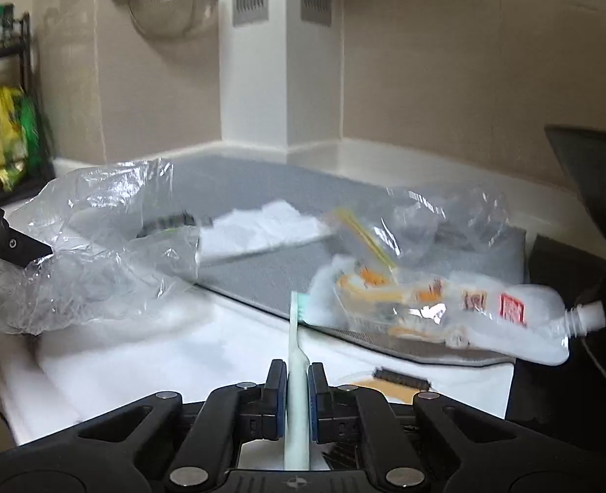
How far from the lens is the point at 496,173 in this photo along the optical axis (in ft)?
1.58

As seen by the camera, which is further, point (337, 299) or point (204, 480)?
point (337, 299)

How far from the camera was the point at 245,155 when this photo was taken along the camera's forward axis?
584mm

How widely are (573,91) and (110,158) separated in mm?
663

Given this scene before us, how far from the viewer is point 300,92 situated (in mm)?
532

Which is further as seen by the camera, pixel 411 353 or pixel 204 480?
pixel 411 353

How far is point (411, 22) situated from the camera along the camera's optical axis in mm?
484

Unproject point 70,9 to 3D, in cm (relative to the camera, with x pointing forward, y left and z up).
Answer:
(41.6, 37.4, 40.5)

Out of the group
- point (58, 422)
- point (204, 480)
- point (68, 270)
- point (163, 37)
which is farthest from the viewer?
point (163, 37)

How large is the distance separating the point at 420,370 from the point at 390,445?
135 millimetres

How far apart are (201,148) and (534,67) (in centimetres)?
53.6

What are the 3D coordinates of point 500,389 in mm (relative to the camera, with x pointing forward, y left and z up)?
(154, -100, -69)

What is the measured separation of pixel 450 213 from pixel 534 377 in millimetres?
179

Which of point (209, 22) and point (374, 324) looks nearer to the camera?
point (374, 324)

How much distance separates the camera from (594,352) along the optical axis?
0.18m

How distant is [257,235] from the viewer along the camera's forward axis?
0.35m

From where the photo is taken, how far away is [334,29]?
0.54 metres

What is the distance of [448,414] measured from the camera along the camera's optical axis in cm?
7.7

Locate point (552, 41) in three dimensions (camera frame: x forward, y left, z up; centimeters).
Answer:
(36.5, -34.6, 29.8)

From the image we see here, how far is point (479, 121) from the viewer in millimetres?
478

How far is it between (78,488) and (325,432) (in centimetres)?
6.4

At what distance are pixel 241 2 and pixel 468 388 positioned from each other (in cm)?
60.2

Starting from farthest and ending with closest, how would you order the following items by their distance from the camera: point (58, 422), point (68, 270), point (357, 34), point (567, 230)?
point (357, 34)
point (567, 230)
point (68, 270)
point (58, 422)
